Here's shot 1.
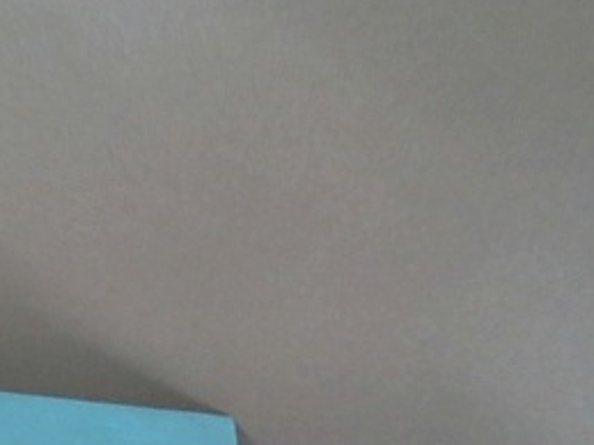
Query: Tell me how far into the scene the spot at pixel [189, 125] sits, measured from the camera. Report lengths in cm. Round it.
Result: Somewhere near 20 cm.
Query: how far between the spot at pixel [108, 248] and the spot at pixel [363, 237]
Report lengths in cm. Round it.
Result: 6 cm or so.
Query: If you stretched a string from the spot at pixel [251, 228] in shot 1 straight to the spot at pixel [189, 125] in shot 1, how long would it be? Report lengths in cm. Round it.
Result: 3 cm
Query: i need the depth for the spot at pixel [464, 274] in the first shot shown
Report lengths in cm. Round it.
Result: 21 cm.
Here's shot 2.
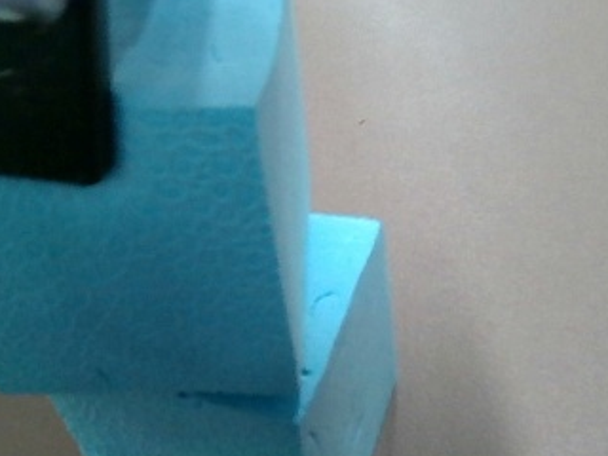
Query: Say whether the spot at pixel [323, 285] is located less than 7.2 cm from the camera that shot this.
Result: No.
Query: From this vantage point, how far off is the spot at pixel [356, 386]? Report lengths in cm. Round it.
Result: Looks like 17 cm.
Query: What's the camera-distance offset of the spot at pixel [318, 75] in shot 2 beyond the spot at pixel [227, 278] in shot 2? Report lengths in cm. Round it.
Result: My estimate is 25 cm.
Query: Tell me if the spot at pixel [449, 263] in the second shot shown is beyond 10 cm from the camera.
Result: Yes.
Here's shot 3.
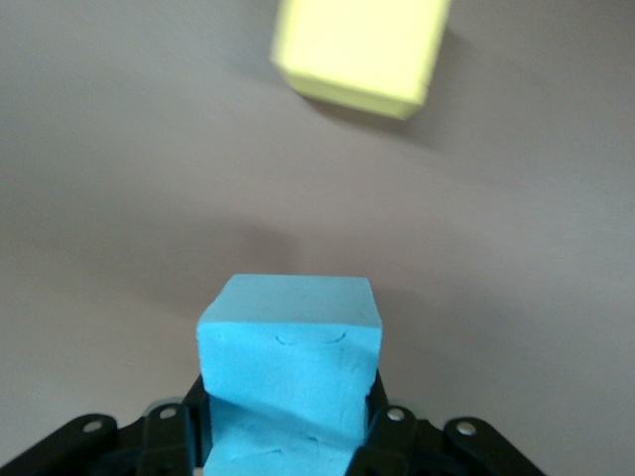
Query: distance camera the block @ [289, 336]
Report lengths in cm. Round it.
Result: 12 cm, roughly.
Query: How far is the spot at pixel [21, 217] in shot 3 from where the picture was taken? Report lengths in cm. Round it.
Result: 26 cm, roughly.
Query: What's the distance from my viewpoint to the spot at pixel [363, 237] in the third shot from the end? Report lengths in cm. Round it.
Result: I'd estimate 21 cm.
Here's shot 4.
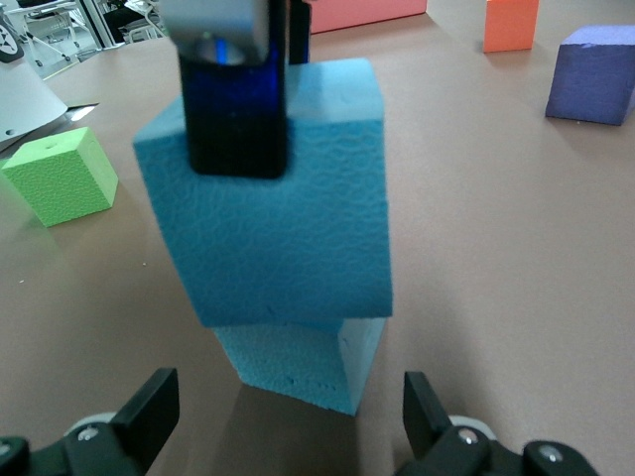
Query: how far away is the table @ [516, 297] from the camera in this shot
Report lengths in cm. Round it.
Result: About 20 cm from the camera.
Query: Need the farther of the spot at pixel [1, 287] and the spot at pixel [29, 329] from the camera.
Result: The spot at pixel [1, 287] is more distant.
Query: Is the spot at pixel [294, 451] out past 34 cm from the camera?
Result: No.
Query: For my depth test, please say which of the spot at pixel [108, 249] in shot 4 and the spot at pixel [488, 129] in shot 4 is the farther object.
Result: The spot at pixel [488, 129] in shot 4 is further away.
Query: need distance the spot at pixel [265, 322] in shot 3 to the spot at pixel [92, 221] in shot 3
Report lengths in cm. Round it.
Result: The distance is about 20 cm.
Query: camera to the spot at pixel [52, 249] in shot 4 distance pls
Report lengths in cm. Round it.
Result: Roughly 31 cm from the viewpoint.
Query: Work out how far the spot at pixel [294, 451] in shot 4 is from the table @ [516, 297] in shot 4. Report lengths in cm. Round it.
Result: That's roughly 13 cm.
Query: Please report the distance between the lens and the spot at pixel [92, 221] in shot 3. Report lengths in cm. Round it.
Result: That's 26 cm.
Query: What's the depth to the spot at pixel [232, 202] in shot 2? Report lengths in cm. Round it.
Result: Looks like 10 cm.
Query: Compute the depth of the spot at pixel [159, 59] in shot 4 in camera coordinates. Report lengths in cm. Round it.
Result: 86 cm.
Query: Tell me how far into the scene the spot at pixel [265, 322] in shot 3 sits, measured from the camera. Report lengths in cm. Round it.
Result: Roughly 12 cm.
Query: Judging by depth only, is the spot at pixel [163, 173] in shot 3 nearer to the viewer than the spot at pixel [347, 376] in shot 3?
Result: No.
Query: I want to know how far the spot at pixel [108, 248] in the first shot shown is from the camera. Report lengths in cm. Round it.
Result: Roughly 20 cm from the viewpoint.
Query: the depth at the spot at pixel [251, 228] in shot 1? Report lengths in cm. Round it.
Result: It's roughly 21 cm from the lens.
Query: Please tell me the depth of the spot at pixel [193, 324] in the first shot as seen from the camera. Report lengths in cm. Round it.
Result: The spot at pixel [193, 324] in the first shot sits about 21 cm away.
